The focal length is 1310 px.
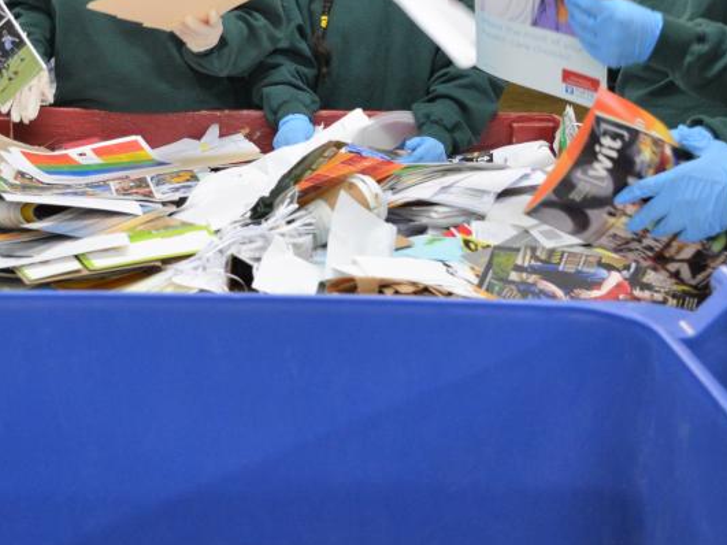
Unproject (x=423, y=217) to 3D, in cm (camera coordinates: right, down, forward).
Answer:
(10, -9, 217)

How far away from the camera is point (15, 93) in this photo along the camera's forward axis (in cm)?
223

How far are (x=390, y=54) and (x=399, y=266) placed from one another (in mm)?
1422

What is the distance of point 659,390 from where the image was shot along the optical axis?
3.05 feet

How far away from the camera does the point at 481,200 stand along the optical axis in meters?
2.22

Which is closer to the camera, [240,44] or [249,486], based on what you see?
[249,486]

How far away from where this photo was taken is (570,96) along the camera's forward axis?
197 centimetres

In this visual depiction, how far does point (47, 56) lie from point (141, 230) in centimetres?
125

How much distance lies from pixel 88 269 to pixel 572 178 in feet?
2.27

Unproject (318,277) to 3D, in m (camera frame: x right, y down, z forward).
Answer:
(-0.06, 0.01, 1.83)

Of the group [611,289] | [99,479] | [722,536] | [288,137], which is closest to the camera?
[722,536]

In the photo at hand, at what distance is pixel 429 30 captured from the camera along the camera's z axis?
102 inches

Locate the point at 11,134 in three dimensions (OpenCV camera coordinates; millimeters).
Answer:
(-766, -298, 2790)

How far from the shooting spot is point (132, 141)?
265cm

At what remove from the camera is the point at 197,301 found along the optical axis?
3.18 ft

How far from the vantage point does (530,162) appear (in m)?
2.51

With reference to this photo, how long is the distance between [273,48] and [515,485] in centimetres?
217

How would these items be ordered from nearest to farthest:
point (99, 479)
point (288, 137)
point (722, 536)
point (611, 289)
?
point (722, 536)
point (99, 479)
point (611, 289)
point (288, 137)

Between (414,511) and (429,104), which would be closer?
(414,511)

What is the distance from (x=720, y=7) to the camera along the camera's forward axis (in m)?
2.25

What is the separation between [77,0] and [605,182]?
1.79 meters

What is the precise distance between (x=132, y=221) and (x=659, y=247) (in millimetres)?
798
